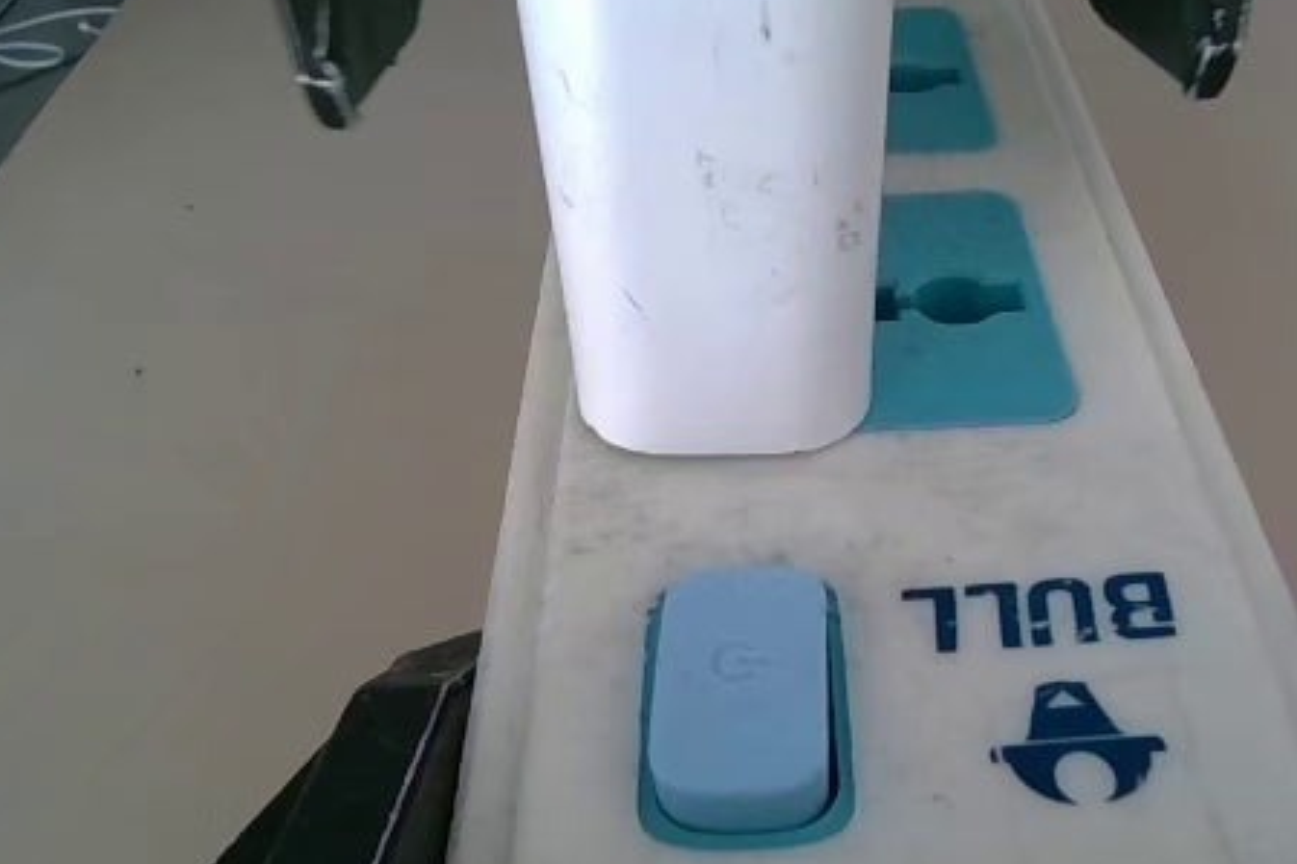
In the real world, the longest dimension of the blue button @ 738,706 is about 0.017 meters.
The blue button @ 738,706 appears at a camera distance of 0.069 meters.
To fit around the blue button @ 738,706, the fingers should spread 0.012 meters.
